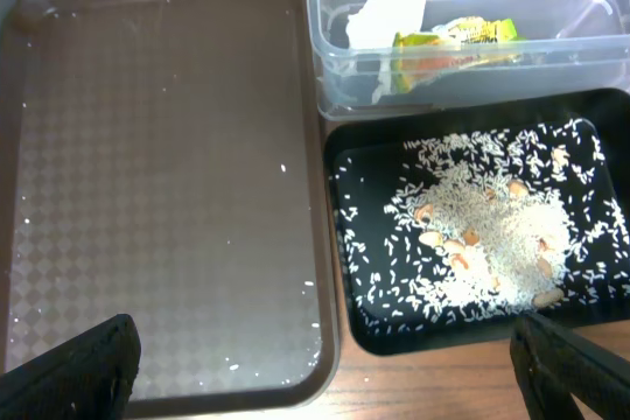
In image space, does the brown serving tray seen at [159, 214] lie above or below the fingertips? Above.
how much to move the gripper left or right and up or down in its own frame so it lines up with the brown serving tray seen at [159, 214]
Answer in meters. 0.144 m to the left, 0.075 m down.
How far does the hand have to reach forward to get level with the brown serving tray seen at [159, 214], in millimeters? About 236 mm.
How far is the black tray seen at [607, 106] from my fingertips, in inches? About 14.6 in.
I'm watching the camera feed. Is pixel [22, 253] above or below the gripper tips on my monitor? Above.
